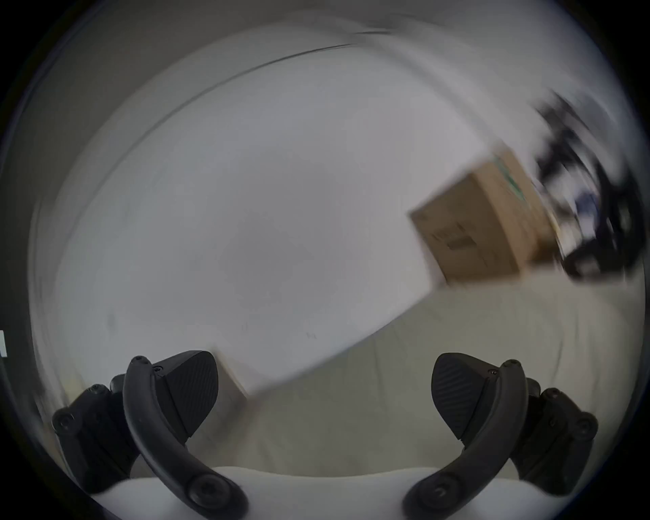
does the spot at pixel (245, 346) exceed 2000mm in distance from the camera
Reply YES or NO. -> NO
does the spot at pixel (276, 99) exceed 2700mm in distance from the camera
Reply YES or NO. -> NO
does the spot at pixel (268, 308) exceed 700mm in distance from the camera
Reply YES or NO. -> YES
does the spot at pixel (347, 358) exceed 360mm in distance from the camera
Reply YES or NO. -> YES
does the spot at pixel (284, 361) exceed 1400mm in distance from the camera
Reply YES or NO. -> NO
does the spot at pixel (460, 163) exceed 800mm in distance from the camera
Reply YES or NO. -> YES
